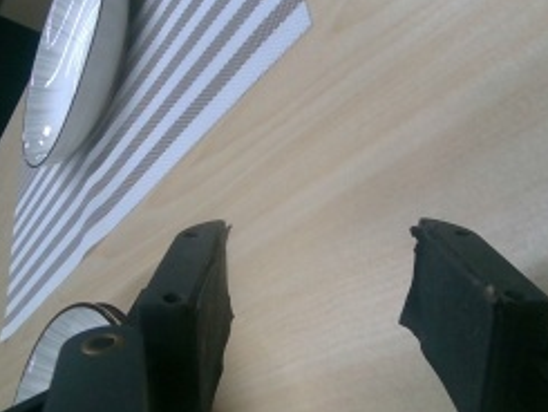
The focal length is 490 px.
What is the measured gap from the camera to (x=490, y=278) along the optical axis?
7.3 centimetres

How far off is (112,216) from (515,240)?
0.259 metres

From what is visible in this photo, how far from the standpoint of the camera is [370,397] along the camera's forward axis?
0.139 metres

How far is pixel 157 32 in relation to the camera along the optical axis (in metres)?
0.317

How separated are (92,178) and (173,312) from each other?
0.318m

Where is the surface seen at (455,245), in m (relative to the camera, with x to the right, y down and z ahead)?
(0.032, 0.007, 0.086)

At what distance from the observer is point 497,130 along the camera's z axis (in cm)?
12.7

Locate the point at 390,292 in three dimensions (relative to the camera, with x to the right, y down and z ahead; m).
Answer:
(0.034, 0.025, 0.142)

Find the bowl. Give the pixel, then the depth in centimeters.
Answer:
[72,54], 43.1 centimeters

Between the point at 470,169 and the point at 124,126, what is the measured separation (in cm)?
25.7

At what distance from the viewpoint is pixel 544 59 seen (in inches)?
4.75

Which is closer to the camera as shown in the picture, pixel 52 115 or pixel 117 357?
pixel 117 357

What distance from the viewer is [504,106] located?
4.98 inches

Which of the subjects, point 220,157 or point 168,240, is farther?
point 168,240

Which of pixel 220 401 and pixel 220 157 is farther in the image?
pixel 220 157

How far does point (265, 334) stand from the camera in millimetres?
180

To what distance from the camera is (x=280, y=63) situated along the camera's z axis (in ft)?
0.677

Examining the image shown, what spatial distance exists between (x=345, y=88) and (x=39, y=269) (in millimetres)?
357
